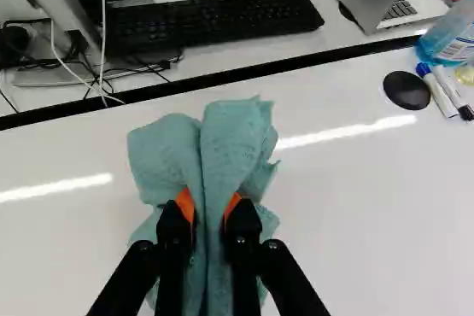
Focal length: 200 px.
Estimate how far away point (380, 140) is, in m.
0.351
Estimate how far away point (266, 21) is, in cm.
40.9
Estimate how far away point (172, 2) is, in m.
0.435
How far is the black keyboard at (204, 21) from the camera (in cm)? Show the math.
Actual span ≈ 42.9 cm
Edges: (107, 32), (316, 10)
Span in pixels = √((316 − 107)² + (32 − 10)²) = 210 px
Distance = focal length × actual span / span in pixels = 200 × 42.9 / 210 = 40.9 cm
